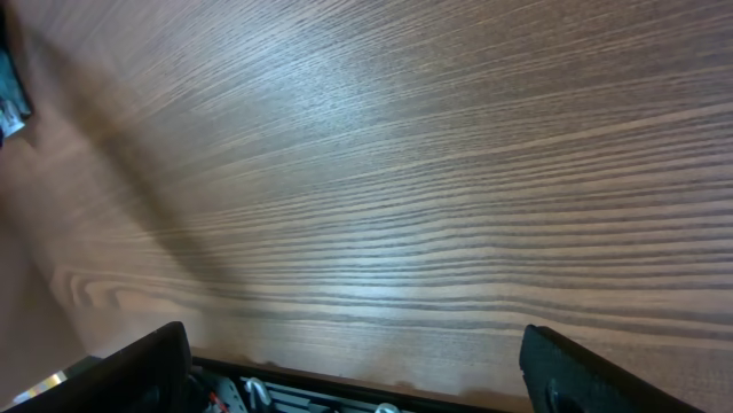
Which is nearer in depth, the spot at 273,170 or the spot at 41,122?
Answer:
I'd say the spot at 273,170.
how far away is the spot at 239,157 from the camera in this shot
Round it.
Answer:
Roughly 37 centimeters.
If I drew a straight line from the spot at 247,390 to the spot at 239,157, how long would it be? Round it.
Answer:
About 32 centimeters.
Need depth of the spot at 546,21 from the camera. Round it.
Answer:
The camera is 20 centimeters from the spot at 546,21.
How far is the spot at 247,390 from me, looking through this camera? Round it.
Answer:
49 centimeters, roughly.
